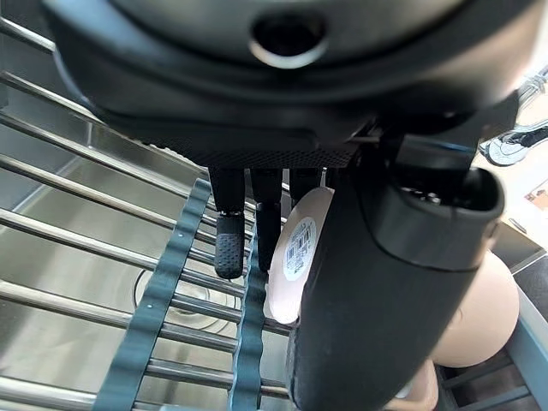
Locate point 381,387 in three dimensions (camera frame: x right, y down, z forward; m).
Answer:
(0.027, 0.050, 0.075)

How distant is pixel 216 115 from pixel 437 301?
2.57 inches

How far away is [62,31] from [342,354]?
9.4 centimetres

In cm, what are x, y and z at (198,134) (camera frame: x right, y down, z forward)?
(-2.1, -2.0, 6.2)

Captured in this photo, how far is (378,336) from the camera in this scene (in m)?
0.068

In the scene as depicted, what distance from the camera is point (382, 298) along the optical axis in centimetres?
6.3

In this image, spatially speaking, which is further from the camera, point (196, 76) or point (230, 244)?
point (230, 244)

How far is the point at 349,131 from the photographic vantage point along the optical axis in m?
0.058

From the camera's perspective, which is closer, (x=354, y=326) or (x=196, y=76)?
(x=196, y=76)

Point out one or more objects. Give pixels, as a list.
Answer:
- grey wire rack [65, 304]

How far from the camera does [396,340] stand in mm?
67

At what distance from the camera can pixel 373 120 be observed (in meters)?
0.056

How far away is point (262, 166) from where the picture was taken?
96 mm

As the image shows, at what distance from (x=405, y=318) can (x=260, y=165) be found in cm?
6.6

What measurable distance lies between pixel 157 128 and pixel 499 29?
0.224ft

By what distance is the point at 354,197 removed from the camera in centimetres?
6.3

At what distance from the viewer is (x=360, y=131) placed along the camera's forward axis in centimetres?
6.0

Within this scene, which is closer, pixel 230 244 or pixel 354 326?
pixel 354 326
